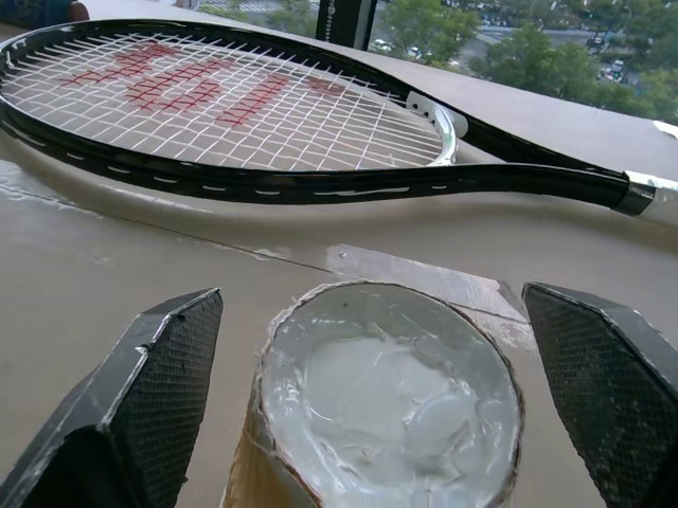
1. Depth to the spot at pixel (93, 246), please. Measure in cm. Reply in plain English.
The spot at pixel (93, 246) has a depth from the camera of 17.4 cm.
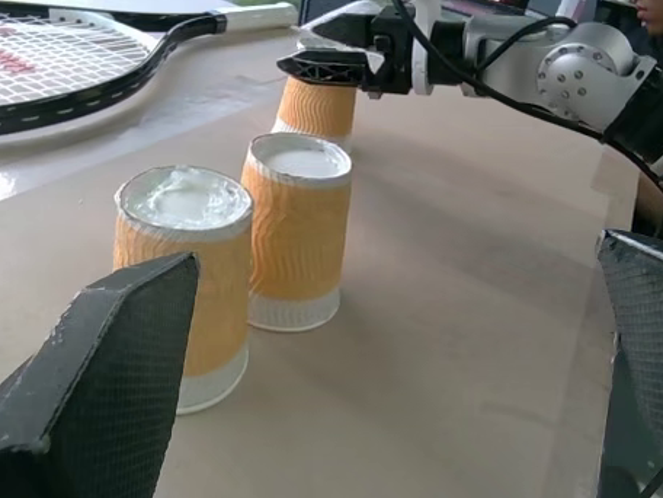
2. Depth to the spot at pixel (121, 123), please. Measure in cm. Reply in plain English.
The spot at pixel (121, 123) has a depth from the camera of 47.3 cm.
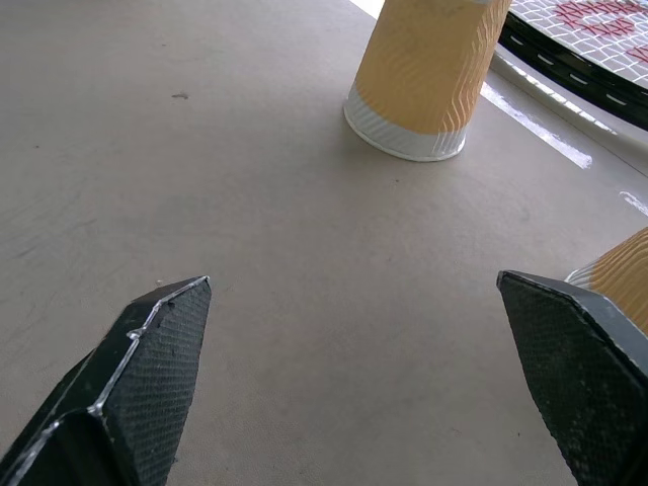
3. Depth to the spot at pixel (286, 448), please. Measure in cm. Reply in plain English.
The spot at pixel (286, 448) has a depth from the camera of 12.6 cm.
